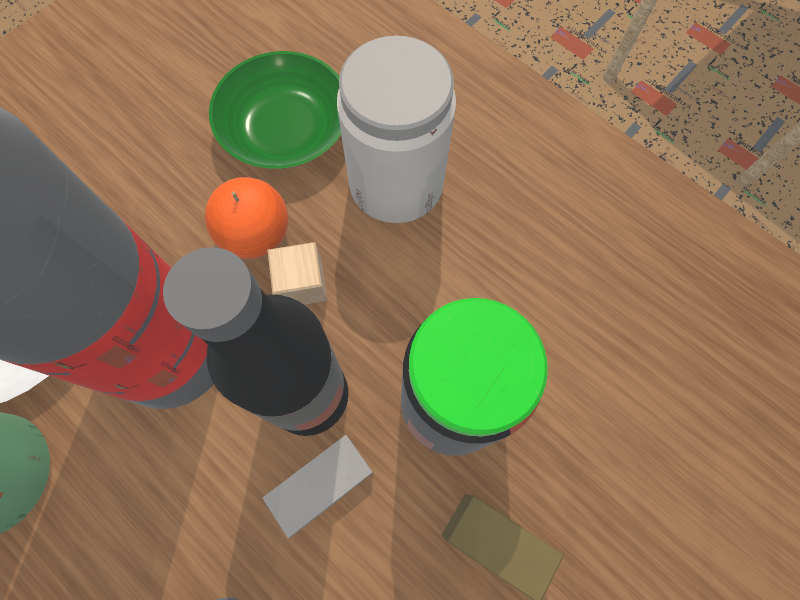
is the block at pixel (317, 486) behind the bowl at pixel (276, 110) depth-wise
No
Give me the depth of the cube at pixel (297, 273).
It's 0.40 m away.
Quick one: the jar at pixel (396, 126) nearer the lens than pixel (633, 432)?
Yes
